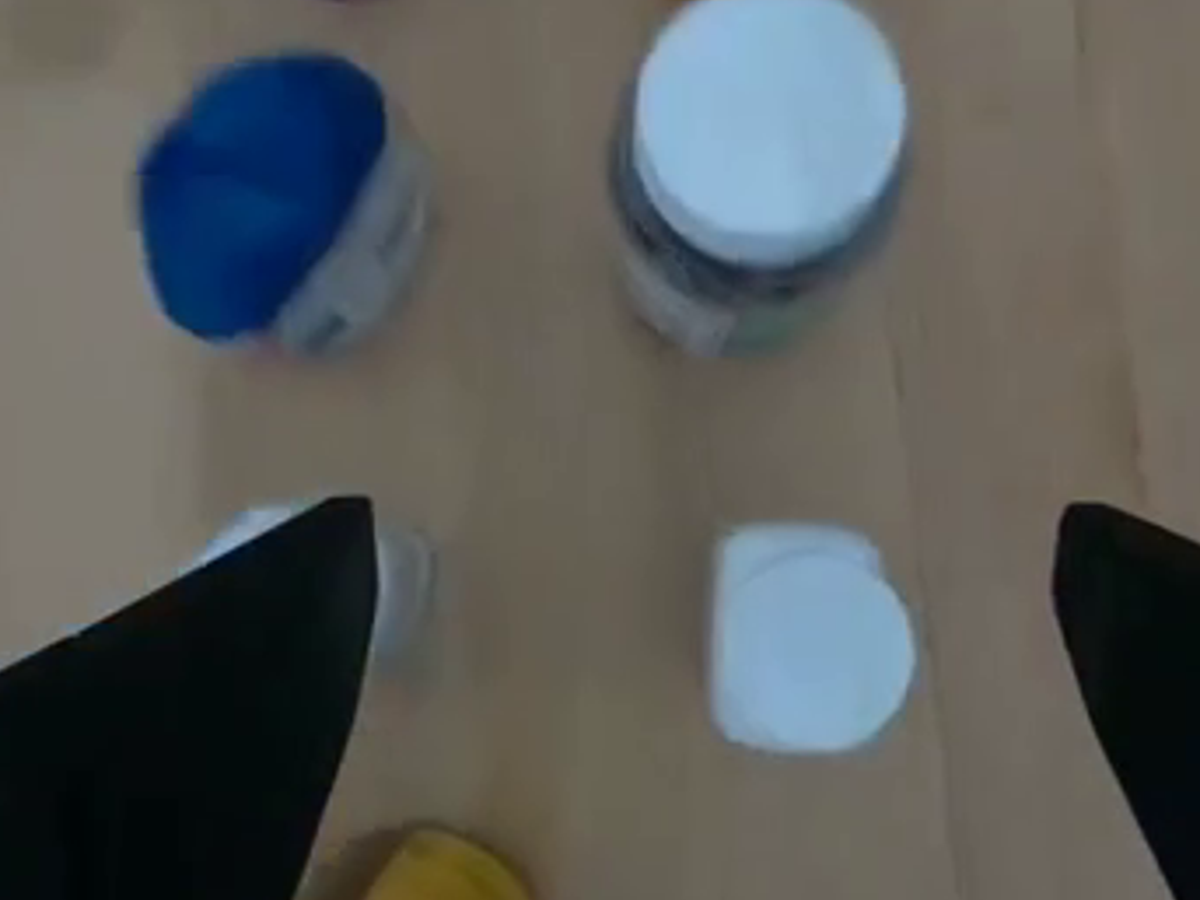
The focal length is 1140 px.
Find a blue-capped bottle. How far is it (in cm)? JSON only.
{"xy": [288, 166], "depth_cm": 23.8}
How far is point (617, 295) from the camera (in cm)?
32.5
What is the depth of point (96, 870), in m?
0.059
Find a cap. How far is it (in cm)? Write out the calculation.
Pixel: (771, 92)
Edges: (634, 124), (904, 124)
Apparent size = 904 - 634 = 270 px
Real size: about 5.0 cm
Distance from the camera = focal length * real size / apparent size = 1140 * 5.0 / 270 = 21.1 cm
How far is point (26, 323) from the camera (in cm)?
37.0
